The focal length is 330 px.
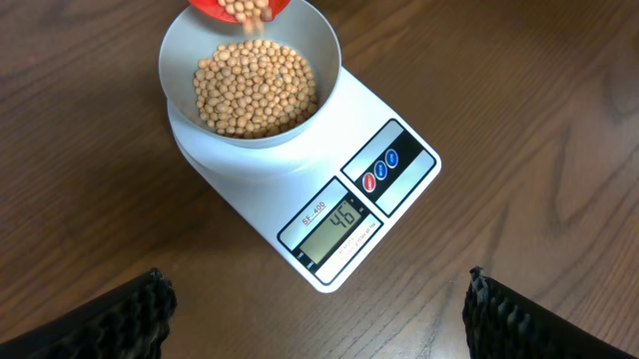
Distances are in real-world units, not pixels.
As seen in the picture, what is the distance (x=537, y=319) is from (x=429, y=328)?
20.7cm

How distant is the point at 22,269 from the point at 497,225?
38.5 cm

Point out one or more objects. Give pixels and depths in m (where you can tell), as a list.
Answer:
- small white bowl [324,45]: 0.236 m
- red scoop [240,8]
- white scale [319,189]: 0.257 m
- display [334,221]: 0.254 m

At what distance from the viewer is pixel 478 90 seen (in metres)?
0.320

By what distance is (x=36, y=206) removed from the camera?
25.8cm

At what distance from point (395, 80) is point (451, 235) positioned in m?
0.155

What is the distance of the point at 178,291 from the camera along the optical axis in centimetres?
24.8

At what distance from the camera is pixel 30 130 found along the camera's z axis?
0.900ft

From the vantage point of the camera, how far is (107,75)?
293 millimetres

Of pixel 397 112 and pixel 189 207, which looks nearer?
pixel 189 207

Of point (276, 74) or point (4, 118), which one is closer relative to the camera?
point (276, 74)

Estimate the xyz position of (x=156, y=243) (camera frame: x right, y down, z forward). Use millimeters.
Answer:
(-133, 51, 257)

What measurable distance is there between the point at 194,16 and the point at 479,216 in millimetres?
277

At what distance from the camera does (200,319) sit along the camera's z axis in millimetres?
244

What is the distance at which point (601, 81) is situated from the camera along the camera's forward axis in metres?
0.335

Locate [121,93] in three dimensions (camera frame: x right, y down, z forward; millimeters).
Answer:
(-182, -78, 290)

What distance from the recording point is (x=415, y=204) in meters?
0.283
